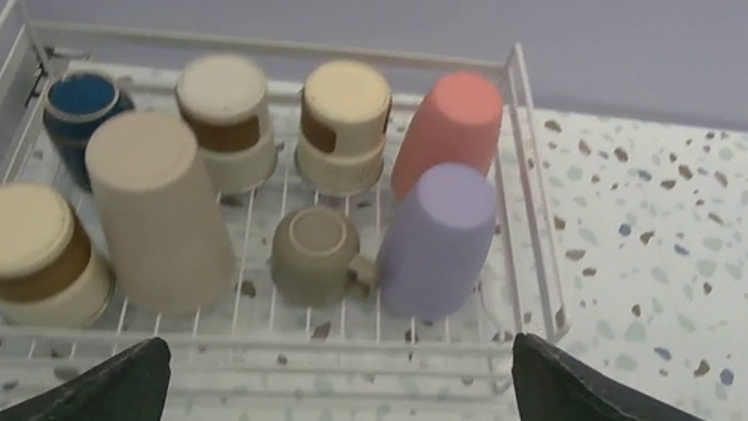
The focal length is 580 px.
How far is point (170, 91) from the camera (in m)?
0.578
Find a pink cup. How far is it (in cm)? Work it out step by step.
Pixel: (455, 124)
Opposite edges: (410, 126), (493, 158)
Size in pixels = sqrt((493 - 410)**2 + (158 - 126)**2) = 89 px
True size ~ 6.7 cm
Distance from the camera = focal length * true size / size in pixels = 580 * 6.7 / 89 = 43.7 cm
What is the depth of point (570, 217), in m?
0.562
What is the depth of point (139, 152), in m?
0.321
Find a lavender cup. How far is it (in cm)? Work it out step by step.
Pixel: (431, 255)
Opposite edges: (391, 224), (483, 261)
Size in pixels = sqrt((483 - 391)**2 + (261 - 224)**2) = 99 px
True size ~ 6.7 cm
Distance from the camera = focal length * true size / size in pixels = 580 * 6.7 / 99 = 39.3 cm
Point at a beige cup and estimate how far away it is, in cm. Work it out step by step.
Pixel: (320, 268)
Opposite edges: (309, 207), (330, 304)
Size in pixels = sqrt((330 - 309)**2 + (304 - 207)**2) = 99 px
True size ~ 7.3 cm
Distance from the camera = focal length * true size / size in pixels = 580 * 7.3 / 99 = 42.8 cm
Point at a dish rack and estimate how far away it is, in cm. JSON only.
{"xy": [256, 344], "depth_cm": 40.8}
